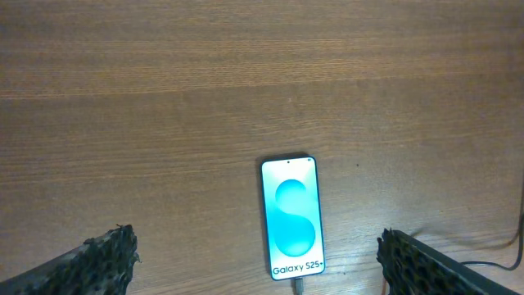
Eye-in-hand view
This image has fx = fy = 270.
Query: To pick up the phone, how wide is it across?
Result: roughly 7.4 cm
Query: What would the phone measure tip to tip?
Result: roughly 15.7 cm
